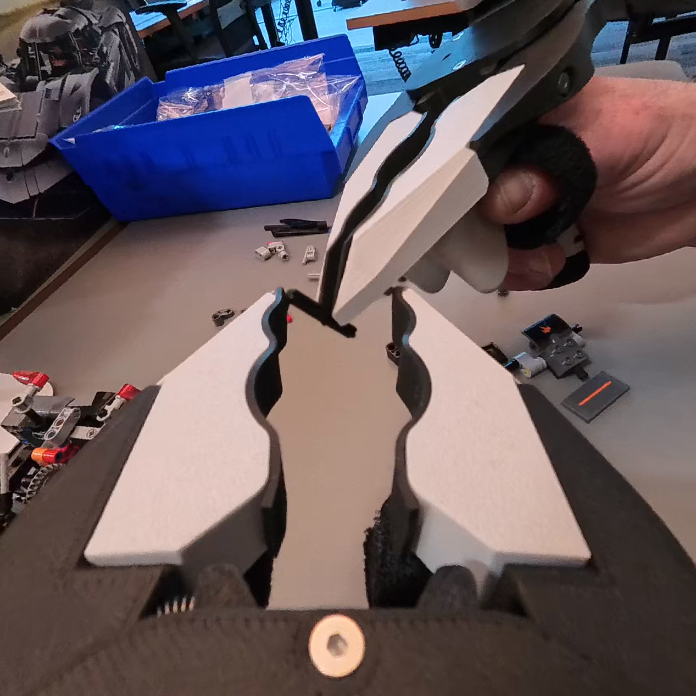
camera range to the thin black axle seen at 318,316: 138 millimetres
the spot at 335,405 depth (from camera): 267 millimetres
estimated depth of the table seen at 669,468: 206 millimetres
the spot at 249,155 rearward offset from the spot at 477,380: 327 millimetres
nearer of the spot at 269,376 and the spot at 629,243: the spot at 269,376
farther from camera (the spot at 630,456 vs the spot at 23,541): the spot at 630,456
